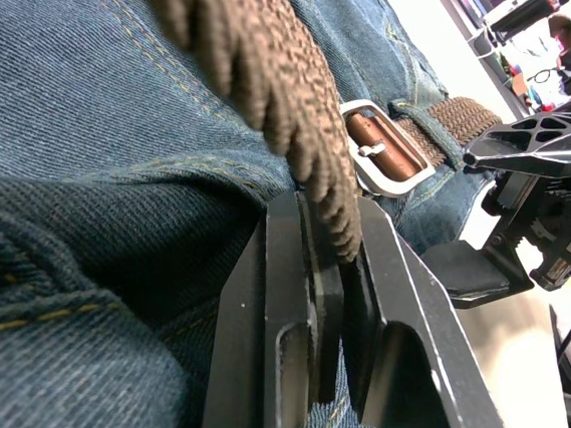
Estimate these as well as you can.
Input: I wonder if pixel (39, 212) is further away from the camera than pixel (215, 151).
A) Yes
B) No
Output: B
Input: Taking 22 centimetres as the threshold, is pixel (100, 118) beyond it from the camera?
A) No
B) Yes
Output: A
Input: How far into the scene is pixel (86, 71), counting from the camera?
A) 1.4 centimetres
B) 9.2 centimetres
C) 4.9 centimetres
D) 2.6 centimetres
Output: B
Input: I need to know: is pixel (302, 232) over 5 centimetres from the camera?
A) No
B) Yes
Output: B
Input: how far away is pixel (159, 357) from the camera in this shot
A) 6.4 centimetres
B) 13.7 centimetres
C) 63.7 centimetres
D) 29.6 centimetres
Output: A
